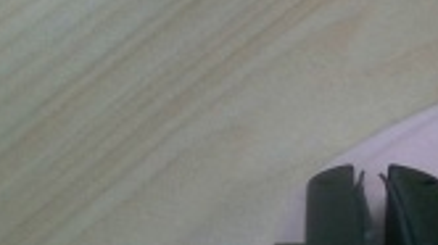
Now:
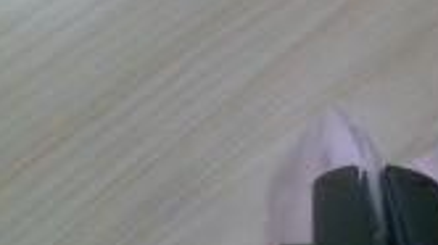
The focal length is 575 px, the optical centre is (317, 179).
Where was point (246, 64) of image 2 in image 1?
out of view
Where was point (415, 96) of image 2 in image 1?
out of view
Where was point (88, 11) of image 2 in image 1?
out of view
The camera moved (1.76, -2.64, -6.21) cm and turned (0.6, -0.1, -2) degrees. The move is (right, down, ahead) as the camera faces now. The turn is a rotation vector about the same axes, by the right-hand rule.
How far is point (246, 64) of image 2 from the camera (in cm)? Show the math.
In image 1: out of view, so can't triangulate
Depth ≈ 21.4 cm
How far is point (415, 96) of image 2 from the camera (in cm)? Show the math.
In image 1: out of view, so can't triangulate
Depth ≈ 21.4 cm
